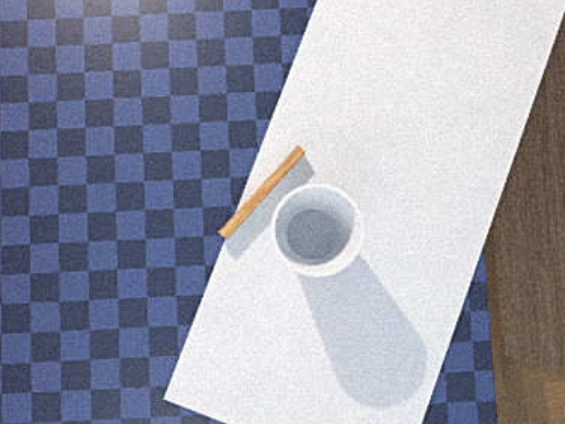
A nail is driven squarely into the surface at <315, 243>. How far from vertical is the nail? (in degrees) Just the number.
0

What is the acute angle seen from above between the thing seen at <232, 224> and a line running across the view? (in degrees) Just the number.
48

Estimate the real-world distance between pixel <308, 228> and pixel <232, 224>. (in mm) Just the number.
73

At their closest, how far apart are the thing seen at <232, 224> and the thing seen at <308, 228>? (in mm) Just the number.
28

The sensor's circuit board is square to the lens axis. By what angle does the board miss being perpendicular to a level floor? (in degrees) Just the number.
85

